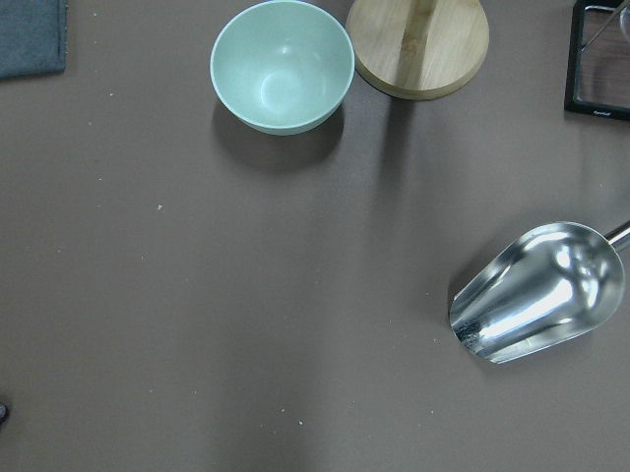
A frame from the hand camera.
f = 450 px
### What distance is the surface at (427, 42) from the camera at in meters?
About 0.473m

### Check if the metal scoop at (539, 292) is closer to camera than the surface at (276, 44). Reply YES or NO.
YES

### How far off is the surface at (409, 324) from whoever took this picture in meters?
About 0.425m

